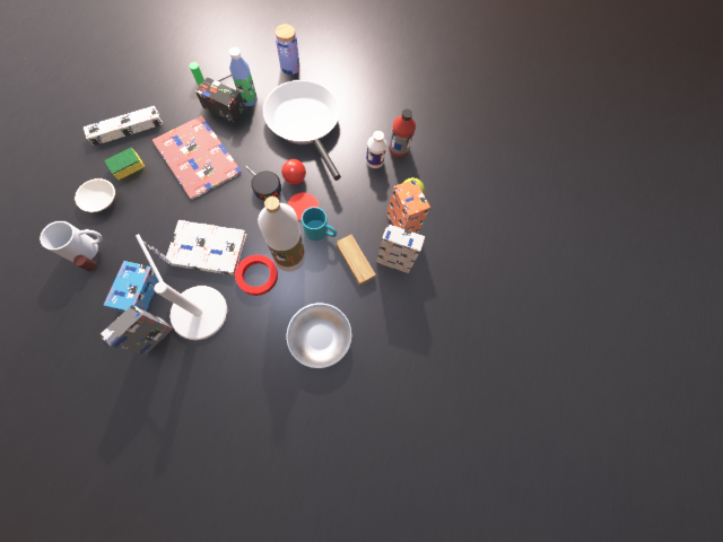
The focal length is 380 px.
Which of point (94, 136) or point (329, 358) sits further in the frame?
point (94, 136)

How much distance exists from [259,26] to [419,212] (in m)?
0.973

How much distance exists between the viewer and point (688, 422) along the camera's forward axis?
0.990 metres

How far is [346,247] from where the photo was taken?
1068 mm

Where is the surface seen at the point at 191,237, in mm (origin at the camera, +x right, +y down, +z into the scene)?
(-475, -93, 1054)

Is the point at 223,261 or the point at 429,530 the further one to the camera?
the point at 223,261

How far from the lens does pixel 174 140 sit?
1171 mm

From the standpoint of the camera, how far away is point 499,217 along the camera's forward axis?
1.160m

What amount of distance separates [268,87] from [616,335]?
1321 mm

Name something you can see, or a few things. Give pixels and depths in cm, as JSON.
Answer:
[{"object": "box", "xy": [399, 248], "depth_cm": 95.1}, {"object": "pan", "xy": [303, 115], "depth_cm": 123.8}, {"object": "bottle", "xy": [402, 134], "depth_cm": 111.1}]

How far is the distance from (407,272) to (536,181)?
53.6cm

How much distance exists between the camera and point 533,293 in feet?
3.559

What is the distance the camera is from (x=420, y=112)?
4.185ft

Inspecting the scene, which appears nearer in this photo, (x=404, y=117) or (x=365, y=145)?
(x=404, y=117)

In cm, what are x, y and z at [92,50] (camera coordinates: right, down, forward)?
(-91.6, -75.1, 128.3)

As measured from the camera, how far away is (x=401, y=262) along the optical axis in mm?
1026

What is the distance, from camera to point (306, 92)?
125.6 cm

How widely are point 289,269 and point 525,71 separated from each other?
1114 millimetres
